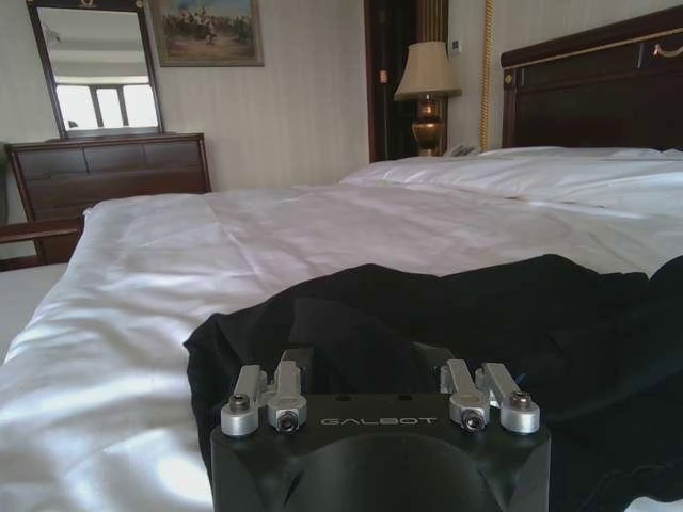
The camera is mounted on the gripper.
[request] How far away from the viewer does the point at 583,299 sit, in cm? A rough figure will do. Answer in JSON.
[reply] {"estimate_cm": 46}
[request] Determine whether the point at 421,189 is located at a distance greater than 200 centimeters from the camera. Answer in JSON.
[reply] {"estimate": false}
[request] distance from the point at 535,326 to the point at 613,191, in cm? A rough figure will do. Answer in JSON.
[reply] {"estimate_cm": 74}
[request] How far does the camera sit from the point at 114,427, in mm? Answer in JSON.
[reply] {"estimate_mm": 303}
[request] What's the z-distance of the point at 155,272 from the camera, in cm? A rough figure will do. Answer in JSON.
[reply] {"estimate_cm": 63}
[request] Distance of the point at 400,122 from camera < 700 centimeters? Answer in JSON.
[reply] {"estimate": true}
